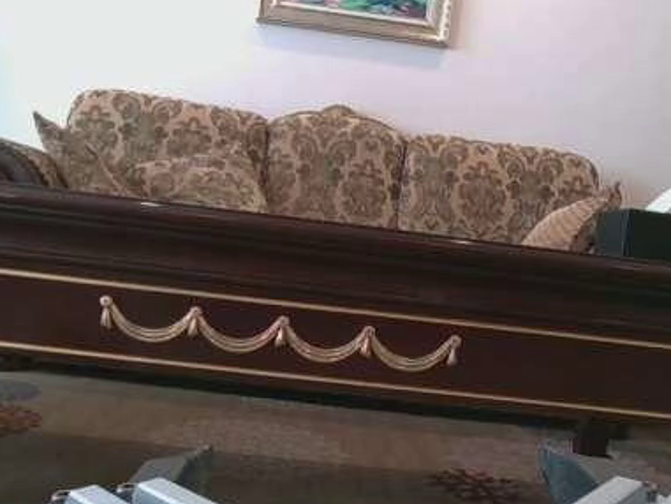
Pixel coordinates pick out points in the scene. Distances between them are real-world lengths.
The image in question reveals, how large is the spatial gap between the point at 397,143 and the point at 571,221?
76.5 centimetres

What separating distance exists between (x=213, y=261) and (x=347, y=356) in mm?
205

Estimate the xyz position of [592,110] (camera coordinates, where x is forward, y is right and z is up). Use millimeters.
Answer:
(2984, 1102, 606)

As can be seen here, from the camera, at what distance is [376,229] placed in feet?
2.746

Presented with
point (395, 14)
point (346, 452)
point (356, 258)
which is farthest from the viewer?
point (395, 14)

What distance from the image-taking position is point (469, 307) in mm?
868

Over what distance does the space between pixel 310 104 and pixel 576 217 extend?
1.242 metres

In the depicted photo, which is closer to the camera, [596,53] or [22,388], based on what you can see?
[22,388]

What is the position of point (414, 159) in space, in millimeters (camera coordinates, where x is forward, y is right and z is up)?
(2676, 304, 352)

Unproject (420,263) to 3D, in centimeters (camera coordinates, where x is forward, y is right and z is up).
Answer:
(85.2, 10.4, -1.5)

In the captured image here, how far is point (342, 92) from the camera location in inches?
116.23

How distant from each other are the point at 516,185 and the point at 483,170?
140 mm

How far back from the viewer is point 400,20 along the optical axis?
9.648ft

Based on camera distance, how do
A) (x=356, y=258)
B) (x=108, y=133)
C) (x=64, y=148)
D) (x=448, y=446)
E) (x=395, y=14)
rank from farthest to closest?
(x=395, y=14)
(x=108, y=133)
(x=64, y=148)
(x=448, y=446)
(x=356, y=258)

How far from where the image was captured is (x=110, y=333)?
2.822 feet

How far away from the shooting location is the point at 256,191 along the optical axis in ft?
8.274

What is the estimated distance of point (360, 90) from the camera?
9.692ft

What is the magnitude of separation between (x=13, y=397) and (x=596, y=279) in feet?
4.855

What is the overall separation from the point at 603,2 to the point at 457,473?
7.528ft

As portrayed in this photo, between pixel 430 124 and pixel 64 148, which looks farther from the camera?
pixel 430 124

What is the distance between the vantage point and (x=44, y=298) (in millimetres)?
855

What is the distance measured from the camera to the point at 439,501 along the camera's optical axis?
1343 millimetres

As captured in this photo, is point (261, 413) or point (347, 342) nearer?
point (347, 342)
